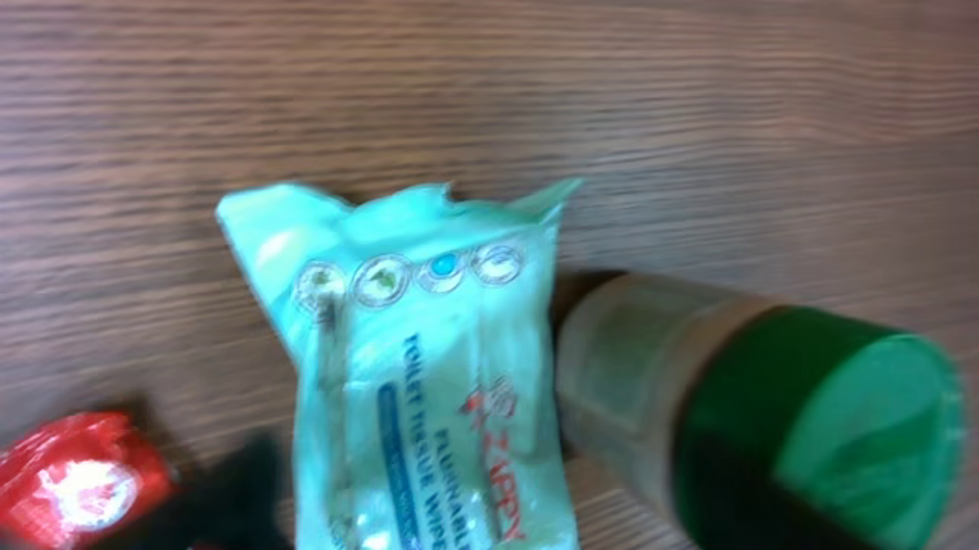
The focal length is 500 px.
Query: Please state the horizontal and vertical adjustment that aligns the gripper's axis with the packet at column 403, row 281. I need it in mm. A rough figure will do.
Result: Left: 19 mm, then up: 21 mm.
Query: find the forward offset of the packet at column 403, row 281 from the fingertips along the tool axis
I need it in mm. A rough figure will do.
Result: Around 30 mm.
